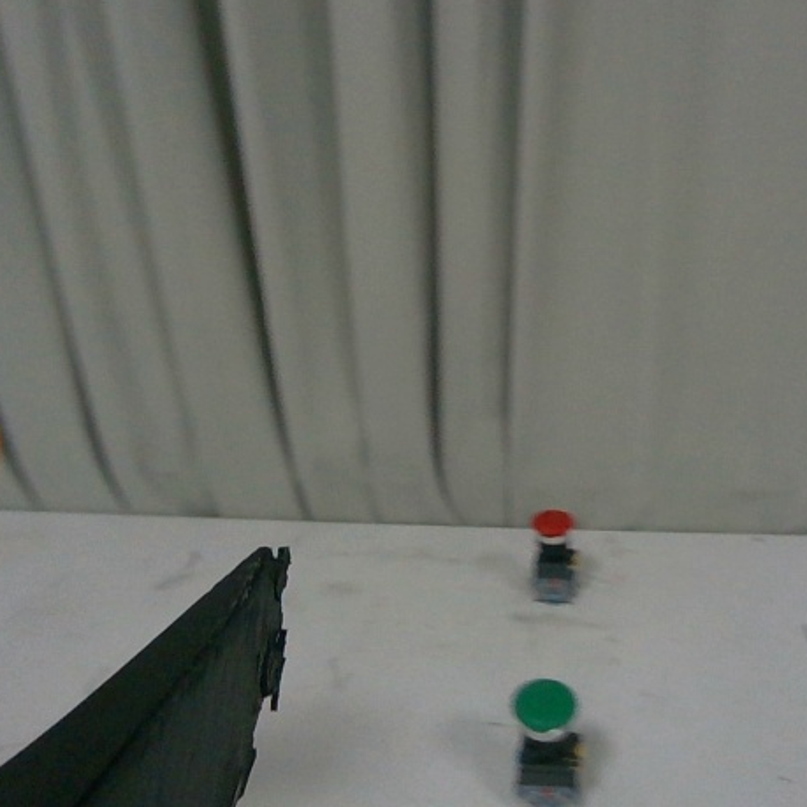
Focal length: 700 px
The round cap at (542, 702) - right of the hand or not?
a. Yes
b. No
a
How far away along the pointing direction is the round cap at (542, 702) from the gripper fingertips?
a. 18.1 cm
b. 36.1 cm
a
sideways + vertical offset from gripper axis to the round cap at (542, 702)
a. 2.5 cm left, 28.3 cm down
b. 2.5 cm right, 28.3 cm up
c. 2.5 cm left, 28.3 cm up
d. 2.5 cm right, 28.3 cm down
d
